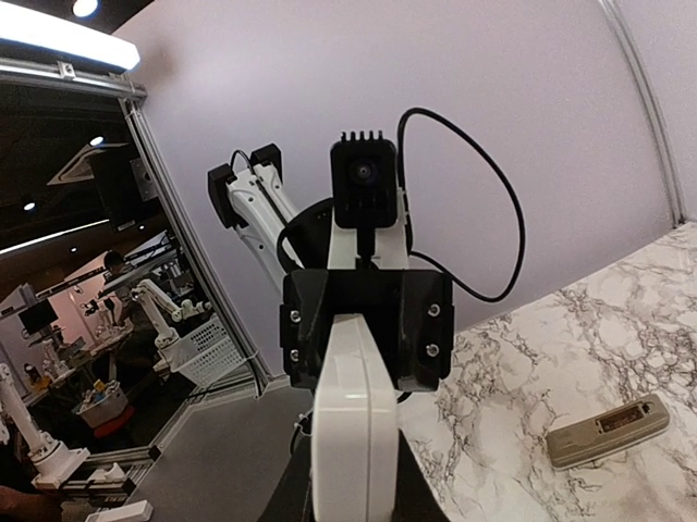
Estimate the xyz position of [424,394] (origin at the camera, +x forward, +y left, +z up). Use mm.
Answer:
(531, -126, -204)

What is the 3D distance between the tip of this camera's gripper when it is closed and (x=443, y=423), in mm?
412

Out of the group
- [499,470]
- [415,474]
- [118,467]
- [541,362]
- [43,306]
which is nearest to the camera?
[415,474]

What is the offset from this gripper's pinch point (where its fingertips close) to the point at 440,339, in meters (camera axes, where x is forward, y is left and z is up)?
(0.110, -0.054, 0.005)

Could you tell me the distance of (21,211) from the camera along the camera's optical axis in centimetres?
321.3

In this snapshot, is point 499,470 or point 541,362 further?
point 541,362

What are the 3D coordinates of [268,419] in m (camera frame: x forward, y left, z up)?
(0.655, 0.135, -0.302)

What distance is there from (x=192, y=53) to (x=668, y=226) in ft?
3.658

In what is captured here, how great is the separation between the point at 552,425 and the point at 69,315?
400.5cm

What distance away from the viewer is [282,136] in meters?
0.690

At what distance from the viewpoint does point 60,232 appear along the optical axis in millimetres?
3710

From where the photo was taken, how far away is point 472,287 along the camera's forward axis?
28.05 inches

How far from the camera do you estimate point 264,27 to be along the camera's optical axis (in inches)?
25.13

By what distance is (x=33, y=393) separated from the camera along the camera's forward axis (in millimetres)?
2260

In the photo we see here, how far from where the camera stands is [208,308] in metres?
1.216

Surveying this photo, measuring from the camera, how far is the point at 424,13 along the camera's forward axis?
0.598 m

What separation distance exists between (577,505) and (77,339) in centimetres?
360.8

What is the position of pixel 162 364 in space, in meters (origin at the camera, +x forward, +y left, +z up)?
(1.252, 0.657, -0.394)

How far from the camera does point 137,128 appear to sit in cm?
70.6

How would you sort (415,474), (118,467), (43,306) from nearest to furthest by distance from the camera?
(415,474) < (118,467) < (43,306)

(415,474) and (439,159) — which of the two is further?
(439,159)

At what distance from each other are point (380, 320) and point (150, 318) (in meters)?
1.296

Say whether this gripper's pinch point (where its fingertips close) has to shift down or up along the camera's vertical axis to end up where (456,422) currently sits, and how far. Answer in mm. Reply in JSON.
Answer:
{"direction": "down", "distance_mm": 160}

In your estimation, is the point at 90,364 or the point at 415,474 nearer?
the point at 415,474

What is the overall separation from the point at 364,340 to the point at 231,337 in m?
0.751

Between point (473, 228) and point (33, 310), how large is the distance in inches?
136.78

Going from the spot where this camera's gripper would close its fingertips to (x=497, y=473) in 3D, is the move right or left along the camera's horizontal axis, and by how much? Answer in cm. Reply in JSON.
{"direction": "right", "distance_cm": 16.3}
